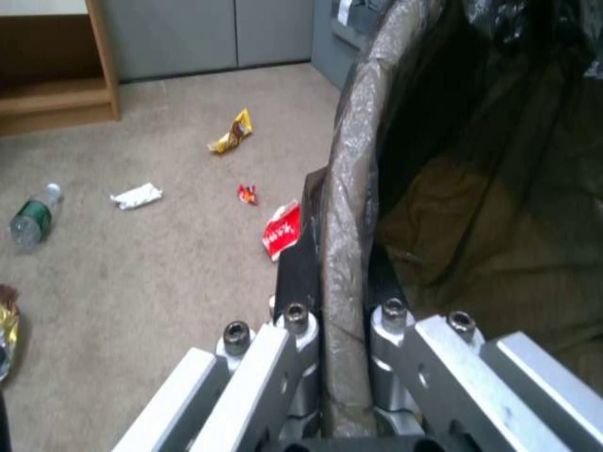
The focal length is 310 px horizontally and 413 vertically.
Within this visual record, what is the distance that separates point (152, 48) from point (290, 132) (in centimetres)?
67.7

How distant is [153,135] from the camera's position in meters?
0.96

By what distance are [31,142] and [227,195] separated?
25.23 inches

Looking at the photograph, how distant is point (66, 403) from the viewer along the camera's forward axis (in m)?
0.43

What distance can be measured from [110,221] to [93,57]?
27.72 inches

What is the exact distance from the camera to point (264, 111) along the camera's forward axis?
1.13m

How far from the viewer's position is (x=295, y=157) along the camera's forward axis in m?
0.93

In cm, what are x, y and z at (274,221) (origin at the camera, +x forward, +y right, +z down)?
(67.9, -6.4, -1.2)

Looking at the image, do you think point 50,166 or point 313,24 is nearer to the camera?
point 50,166

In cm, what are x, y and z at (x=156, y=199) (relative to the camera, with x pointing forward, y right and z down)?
(75.8, -36.6, -5.5)

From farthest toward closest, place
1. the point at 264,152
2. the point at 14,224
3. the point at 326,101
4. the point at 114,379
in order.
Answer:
1. the point at 326,101
2. the point at 264,152
3. the point at 14,224
4. the point at 114,379

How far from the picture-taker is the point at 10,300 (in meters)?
0.53

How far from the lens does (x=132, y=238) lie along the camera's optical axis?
0.66 meters

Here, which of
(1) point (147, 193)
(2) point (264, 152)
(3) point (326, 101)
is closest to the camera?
(1) point (147, 193)

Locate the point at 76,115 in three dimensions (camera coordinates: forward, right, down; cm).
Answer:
(99.1, -74.4, -28.1)

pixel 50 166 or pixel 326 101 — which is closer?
pixel 50 166

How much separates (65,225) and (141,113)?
19.09 inches

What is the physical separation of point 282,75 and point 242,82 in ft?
0.67

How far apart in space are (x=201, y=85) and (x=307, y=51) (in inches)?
22.04

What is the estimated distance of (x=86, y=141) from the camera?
3.036ft

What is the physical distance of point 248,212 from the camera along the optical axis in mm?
746

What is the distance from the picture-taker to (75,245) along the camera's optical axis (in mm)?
637

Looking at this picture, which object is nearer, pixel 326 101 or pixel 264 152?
pixel 264 152
